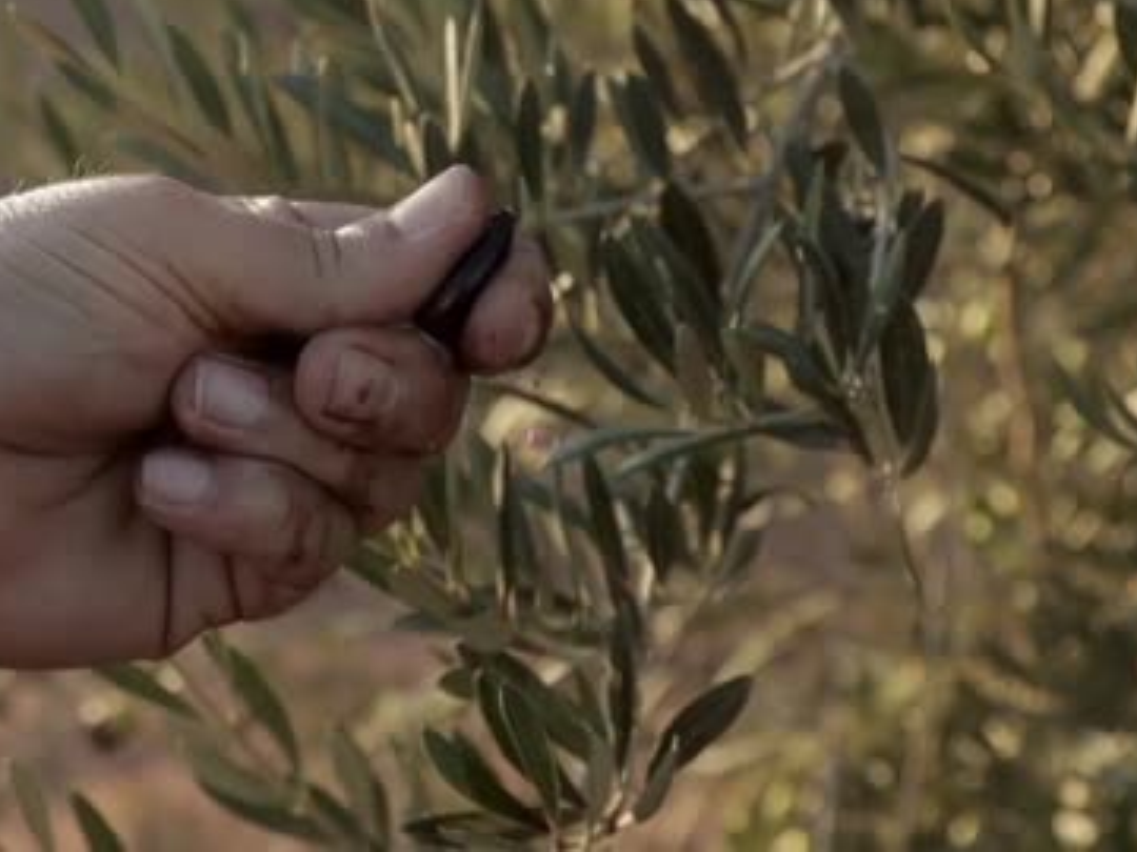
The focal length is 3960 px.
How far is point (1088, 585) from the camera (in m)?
0.928
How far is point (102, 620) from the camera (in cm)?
72.1
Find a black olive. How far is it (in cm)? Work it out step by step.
Position in the image: (465, 282)
Edge pixels: (431, 336), (513, 213)
Span in the image = sqrt((513 - 431)^2 + (336 - 213)^2) = 148 px
True span: about 2.5 cm
Depth = focal length * true span / span in the image = 3960 * 2.5 / 148 = 66.9 cm
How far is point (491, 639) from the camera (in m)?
0.649
